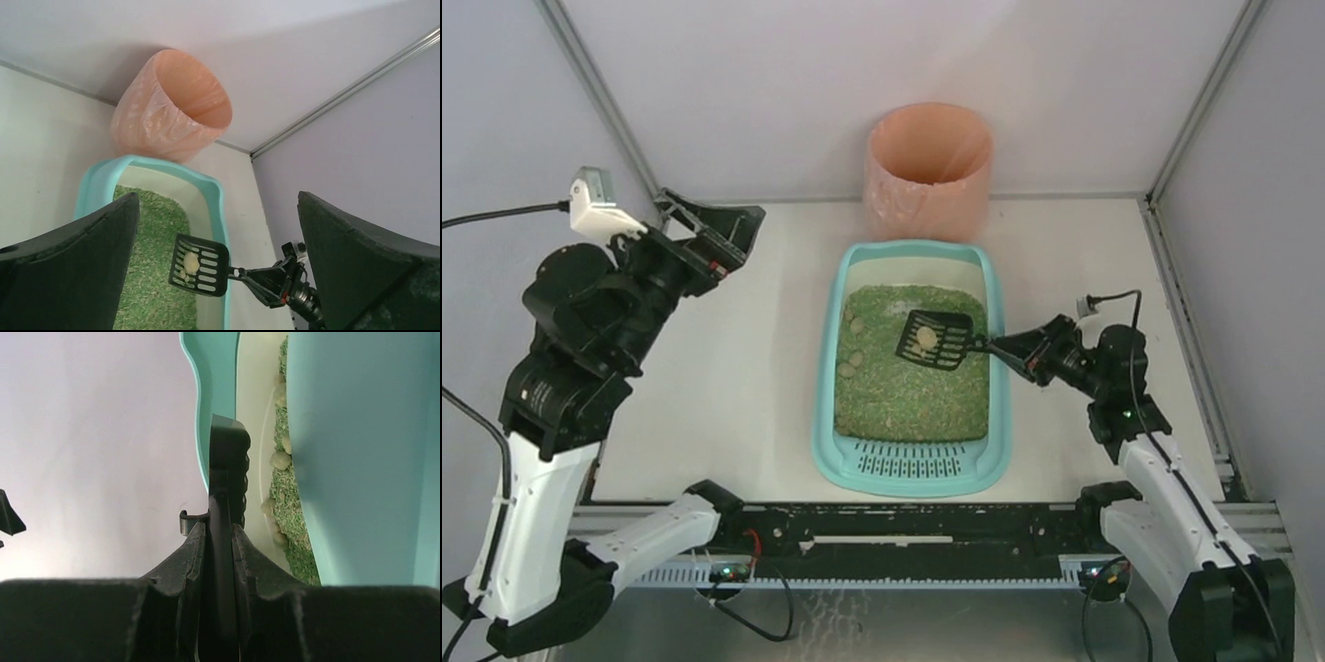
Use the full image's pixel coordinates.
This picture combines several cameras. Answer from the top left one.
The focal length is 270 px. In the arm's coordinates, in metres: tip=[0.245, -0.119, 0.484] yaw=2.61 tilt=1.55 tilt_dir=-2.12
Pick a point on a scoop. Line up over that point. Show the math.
Scoop: pixel (199, 265)
Going straight down, the gripper lands at: (24, 314)
Error right in the image ~ 0.219 m
Error up in the image ~ 0.083 m
Image right, in the arm's axes = (cos(yaw), sin(yaw)) = (cos(2.61), sin(2.61)) = (-0.862, 0.507)
Image up, in the arm's axes = (-sin(yaw), cos(yaw)) = (-0.507, -0.862)
Move = error right * image right + error up * image up = 0.219 * (-0.862, 0.507) + 0.083 * (-0.507, -0.862) = (-0.231, 0.039) m
Goal = tip + move = (0.245, -0.119) + (-0.231, 0.039) = (0.014, -0.080) m
Distance to move = sqrt((-0.231)**2 + 0.039**2) = 0.234 m
Lined up before moving (within 0.02 m)? 0.234 >= 0.02, so no
